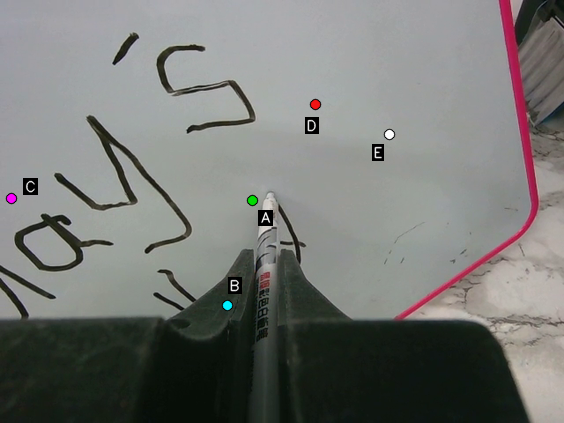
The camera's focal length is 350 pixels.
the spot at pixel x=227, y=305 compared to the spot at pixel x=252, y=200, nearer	the spot at pixel x=227, y=305
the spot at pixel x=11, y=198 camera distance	0.155m
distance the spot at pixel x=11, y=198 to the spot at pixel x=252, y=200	0.111m
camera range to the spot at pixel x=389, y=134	0.192m
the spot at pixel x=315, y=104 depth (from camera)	0.173m
